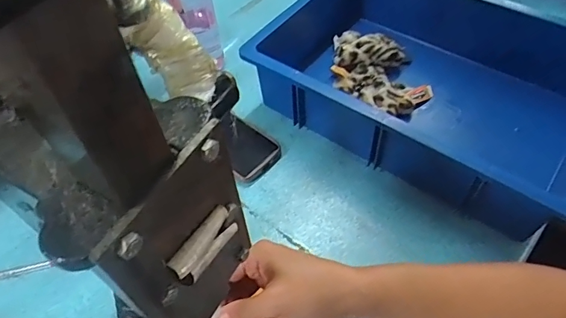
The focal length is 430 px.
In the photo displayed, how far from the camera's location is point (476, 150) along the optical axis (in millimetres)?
1079

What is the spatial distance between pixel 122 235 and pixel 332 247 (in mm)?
401

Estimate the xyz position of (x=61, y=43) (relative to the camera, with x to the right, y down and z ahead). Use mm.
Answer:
(-61, -32, 118)

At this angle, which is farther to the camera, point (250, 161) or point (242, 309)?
point (250, 161)

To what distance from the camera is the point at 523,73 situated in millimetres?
790

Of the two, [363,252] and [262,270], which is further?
[363,252]

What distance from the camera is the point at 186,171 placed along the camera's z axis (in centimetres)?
18.9

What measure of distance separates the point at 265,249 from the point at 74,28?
28.5 centimetres

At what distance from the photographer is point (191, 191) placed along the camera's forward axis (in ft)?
0.656

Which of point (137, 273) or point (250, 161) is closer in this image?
point (137, 273)

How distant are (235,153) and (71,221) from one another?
0.494 meters

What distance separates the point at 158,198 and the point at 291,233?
0.384 meters

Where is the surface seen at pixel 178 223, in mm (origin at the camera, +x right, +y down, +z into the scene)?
(-49, 31, 203)

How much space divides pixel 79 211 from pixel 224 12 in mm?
745

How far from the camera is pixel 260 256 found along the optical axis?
1.219 feet

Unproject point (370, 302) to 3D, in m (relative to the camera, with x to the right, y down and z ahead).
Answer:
(0.073, 0.120, 0.361)

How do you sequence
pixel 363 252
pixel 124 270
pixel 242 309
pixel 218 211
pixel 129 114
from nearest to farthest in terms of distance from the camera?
pixel 129 114
pixel 124 270
pixel 218 211
pixel 242 309
pixel 363 252

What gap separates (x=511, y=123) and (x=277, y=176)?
598 mm

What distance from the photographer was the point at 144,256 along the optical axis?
0.607ft

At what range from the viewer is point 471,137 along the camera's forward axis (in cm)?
107.6

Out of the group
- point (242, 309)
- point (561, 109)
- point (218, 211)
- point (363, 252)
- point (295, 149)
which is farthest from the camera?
point (561, 109)

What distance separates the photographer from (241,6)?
0.863 m

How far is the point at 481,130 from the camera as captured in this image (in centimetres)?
103.8
